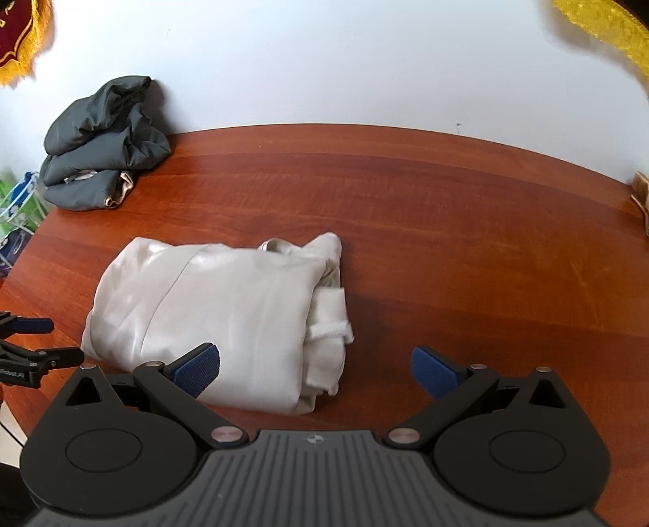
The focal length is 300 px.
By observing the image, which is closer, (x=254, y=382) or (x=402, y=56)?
(x=254, y=382)

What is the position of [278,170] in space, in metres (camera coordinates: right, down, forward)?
(-0.060, -0.167, 0.454)

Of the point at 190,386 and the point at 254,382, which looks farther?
the point at 254,382

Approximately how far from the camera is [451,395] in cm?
7.1

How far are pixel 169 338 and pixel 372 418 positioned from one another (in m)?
0.192

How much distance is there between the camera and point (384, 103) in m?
0.446

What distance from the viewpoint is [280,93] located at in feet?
1.572

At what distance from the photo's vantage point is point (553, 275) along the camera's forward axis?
28.3 cm

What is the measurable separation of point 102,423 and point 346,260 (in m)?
0.303

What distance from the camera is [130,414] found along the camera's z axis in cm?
5.6

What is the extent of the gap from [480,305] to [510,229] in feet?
0.427

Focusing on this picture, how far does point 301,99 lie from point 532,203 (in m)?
0.424

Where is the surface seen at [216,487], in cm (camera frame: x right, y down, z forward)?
(-1.7, 3.6, 4.1)

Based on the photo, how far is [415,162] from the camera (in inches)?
16.55

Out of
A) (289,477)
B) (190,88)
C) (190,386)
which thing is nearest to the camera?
(289,477)

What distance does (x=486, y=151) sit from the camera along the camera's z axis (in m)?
0.421

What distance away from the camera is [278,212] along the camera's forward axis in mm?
398

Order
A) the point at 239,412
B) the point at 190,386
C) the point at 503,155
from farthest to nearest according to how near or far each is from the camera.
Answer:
the point at 503,155 > the point at 239,412 > the point at 190,386

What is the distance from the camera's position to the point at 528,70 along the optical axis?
292 millimetres

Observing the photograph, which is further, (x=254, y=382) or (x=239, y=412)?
(x=239, y=412)

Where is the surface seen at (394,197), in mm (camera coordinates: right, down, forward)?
(104, -105, 384)

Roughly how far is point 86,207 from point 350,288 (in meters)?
0.559

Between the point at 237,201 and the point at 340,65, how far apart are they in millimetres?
280
